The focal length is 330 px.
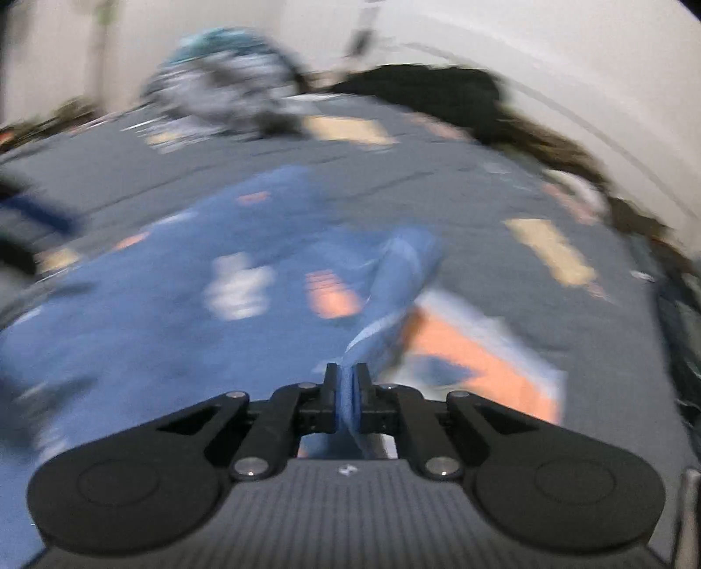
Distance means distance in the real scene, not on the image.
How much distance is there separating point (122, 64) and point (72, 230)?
1.779m

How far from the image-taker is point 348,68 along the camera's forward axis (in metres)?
1.503

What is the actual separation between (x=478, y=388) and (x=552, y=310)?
0.721ft

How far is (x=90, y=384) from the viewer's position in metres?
0.130

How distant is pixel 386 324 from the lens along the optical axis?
199mm

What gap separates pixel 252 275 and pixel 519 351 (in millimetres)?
267

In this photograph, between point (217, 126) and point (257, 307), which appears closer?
point (257, 307)

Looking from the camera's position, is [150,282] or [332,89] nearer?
[150,282]

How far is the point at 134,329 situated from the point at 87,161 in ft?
1.261

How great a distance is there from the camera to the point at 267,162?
443 mm

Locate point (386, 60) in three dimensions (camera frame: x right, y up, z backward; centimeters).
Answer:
(21.3, 128.9, -145.0)

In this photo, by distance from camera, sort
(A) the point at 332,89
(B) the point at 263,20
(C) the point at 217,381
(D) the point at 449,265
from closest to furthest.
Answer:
(C) the point at 217,381 < (D) the point at 449,265 < (A) the point at 332,89 < (B) the point at 263,20

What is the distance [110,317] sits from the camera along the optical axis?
174 millimetres

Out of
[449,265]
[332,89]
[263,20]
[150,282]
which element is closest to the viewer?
[150,282]

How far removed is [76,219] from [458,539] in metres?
0.406

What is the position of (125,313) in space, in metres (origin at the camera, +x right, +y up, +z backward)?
(-0.147, -0.013, -0.180)

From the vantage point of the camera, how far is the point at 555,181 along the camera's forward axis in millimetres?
954

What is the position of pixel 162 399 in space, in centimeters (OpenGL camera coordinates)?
(-9.6, -5.5, -14.3)

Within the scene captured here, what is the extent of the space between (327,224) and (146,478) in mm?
303

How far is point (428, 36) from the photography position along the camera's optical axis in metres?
1.210

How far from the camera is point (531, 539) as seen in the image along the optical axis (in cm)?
3.1

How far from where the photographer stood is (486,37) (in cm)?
105.2

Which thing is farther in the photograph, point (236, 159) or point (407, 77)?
point (407, 77)
